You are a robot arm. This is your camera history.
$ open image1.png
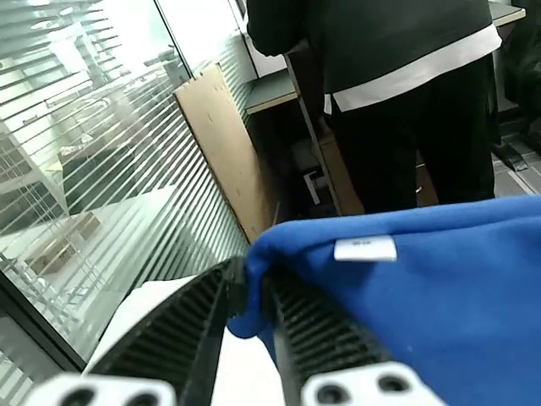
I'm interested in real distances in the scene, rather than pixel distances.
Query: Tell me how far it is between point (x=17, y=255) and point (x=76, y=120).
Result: Approximately 35.8cm.
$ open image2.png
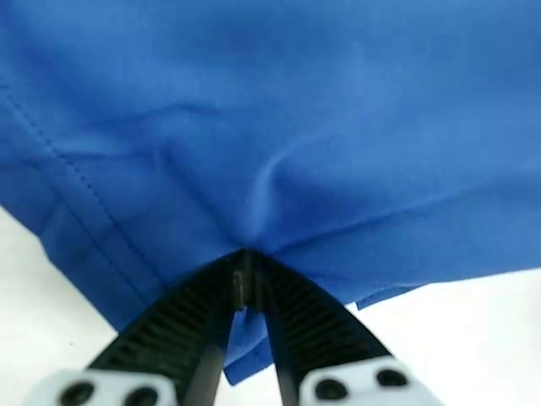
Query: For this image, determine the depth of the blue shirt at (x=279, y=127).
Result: Roughly 11.7cm from the viewpoint.
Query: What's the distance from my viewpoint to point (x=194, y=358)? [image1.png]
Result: 8.6cm, roughly.
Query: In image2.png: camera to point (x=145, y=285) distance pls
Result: 12.4cm, roughly.
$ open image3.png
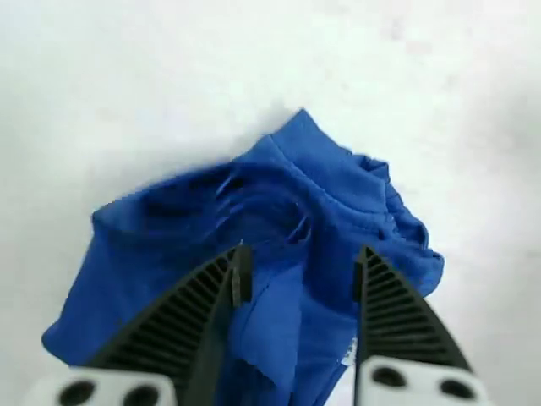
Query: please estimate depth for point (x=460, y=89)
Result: That's 16.9cm.
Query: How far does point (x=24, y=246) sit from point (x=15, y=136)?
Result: Close to 5.8cm.
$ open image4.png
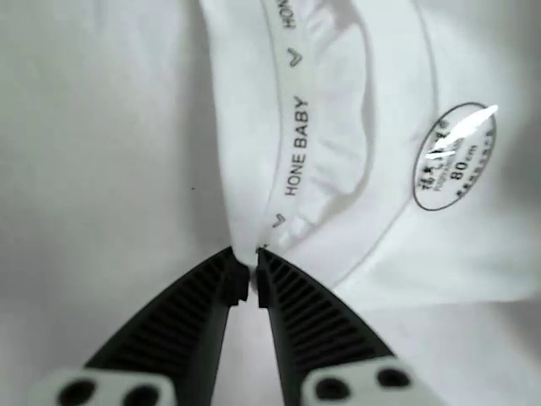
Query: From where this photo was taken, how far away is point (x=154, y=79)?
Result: 12.9cm from the camera.
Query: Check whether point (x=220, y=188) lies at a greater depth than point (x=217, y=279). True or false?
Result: true
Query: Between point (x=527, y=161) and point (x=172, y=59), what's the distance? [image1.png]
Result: The distance is about 183.8cm.
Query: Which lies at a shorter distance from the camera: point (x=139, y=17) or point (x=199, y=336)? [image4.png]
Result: It's point (x=199, y=336).
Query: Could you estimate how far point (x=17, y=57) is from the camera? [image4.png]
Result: The depth is 13.1cm.
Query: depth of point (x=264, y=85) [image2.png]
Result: Approximately 11.3cm.
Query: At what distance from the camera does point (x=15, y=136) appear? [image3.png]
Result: Estimated at 18.4cm.
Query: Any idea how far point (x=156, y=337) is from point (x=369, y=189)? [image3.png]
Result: My estimate is 10.9cm.
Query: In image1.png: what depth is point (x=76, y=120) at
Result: Estimated at 89.8cm.
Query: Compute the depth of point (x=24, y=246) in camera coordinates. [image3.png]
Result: That's 20.2cm.
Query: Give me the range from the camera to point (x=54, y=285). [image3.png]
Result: 20.7cm, roughly.
